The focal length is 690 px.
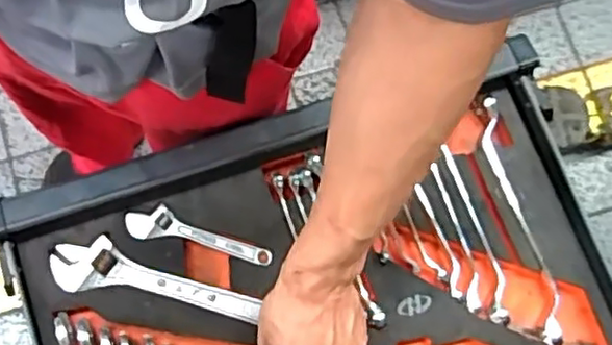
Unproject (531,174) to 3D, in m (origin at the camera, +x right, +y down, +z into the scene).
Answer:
(0.221, 0.004, 0.727)

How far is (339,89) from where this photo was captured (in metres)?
0.47

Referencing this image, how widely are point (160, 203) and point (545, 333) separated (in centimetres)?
39.9

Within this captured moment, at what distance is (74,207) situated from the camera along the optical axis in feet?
2.07

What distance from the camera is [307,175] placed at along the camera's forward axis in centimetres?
69.7

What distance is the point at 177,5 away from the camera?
0.41 m

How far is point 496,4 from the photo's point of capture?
1.260 ft

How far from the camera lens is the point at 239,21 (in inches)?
18.60

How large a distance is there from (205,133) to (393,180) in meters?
0.27

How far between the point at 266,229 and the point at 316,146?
0.10m

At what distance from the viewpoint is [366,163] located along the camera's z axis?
1.529 feet

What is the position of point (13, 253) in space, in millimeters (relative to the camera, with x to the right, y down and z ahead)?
(-279, 77, 617)

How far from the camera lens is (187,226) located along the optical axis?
0.67m

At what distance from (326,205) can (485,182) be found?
10.55 inches

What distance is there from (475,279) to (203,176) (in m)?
0.29

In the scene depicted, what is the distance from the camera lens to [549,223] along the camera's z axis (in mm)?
724

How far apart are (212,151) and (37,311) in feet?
0.75

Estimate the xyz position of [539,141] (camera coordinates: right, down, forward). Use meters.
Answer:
(0.231, -0.029, 0.737)
